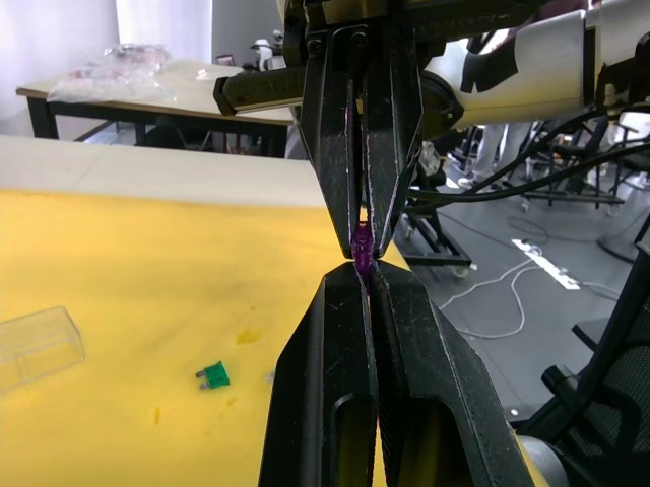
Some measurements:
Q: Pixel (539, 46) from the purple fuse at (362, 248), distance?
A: Approximately 8.5 inches.
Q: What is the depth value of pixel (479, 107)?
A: Approximately 10.1 inches.
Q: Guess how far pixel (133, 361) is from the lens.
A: Approximately 10.4 inches.
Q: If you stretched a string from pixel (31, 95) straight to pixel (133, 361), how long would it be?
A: Approximately 37.9 inches.
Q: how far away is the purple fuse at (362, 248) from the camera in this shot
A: Approximately 3.7 inches.
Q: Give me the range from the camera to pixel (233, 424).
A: Approximately 9.2 inches.
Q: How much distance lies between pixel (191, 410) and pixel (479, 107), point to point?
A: Approximately 10.3 inches.
